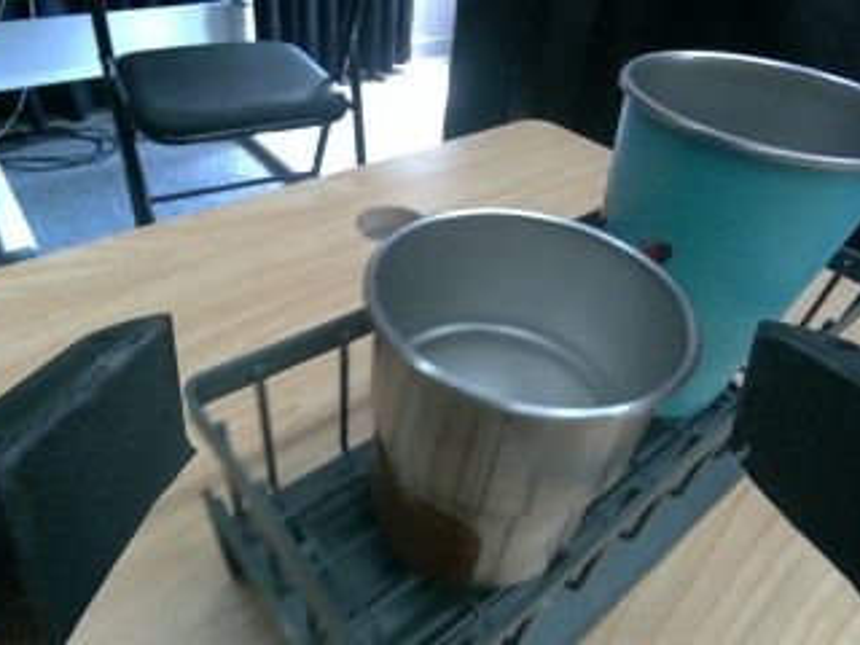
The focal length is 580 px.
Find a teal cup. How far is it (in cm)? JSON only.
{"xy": [764, 149], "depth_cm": 13.9}
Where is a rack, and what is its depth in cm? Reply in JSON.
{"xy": [310, 533], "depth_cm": 18.3}
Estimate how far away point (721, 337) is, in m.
0.187
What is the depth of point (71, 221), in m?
1.435
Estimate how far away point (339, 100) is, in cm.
103.4
